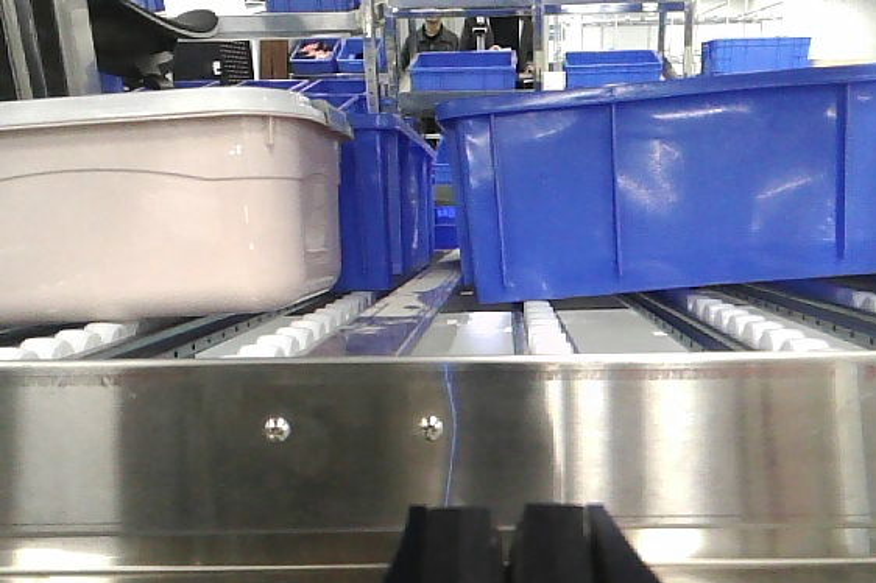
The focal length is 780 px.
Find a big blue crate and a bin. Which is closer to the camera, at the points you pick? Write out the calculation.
Big blue crate: at (734, 170), depth ≈ 62.8 cm
Bin: at (155, 201), depth ≈ 50.6 cm
Comparison: 50.6 < 62.8
Answer: bin
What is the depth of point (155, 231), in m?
0.513
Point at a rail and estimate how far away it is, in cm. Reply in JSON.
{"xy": [624, 438], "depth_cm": 28.6}
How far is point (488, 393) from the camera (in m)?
0.283
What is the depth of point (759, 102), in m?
0.611
